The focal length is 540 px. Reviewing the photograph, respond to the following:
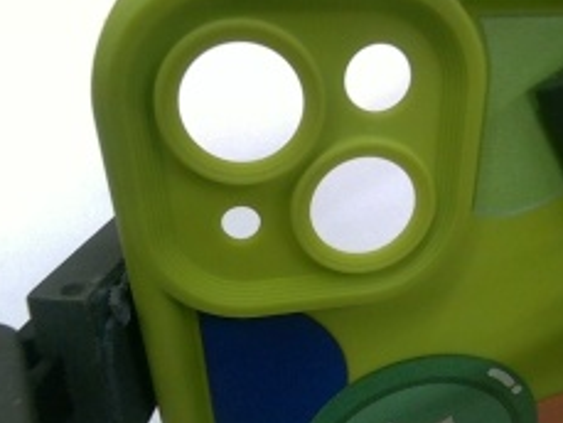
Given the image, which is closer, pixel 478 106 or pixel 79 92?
pixel 478 106

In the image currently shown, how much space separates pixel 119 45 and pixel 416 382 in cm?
5.4

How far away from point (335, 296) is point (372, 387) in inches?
0.68

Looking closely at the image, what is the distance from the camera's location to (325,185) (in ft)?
0.820

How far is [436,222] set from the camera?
0.060 metres

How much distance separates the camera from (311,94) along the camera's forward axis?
0.177ft

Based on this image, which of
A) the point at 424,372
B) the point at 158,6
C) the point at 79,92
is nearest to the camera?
the point at 158,6

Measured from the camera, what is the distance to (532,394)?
74 mm

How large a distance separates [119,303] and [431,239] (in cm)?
3.8

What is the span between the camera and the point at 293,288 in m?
0.062

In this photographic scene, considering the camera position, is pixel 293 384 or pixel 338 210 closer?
pixel 293 384

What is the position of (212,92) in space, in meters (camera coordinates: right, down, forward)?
(-0.034, -0.062, 0.282)

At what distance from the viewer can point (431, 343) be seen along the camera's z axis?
0.225 feet

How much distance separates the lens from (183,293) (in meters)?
0.061

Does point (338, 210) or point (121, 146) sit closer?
point (121, 146)

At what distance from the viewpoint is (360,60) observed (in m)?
0.306

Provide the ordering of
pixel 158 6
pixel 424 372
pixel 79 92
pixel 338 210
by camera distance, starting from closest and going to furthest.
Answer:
1. pixel 158 6
2. pixel 424 372
3. pixel 338 210
4. pixel 79 92

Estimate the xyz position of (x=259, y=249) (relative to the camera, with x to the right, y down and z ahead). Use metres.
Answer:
(-0.002, 0.004, 0.061)

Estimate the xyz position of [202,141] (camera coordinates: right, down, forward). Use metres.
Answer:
(-0.036, -0.033, 0.261)

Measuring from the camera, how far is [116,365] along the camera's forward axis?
0.067 m

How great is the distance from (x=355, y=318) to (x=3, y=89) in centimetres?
26.1

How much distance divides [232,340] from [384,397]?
2.2cm

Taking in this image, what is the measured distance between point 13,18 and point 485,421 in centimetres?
31.8
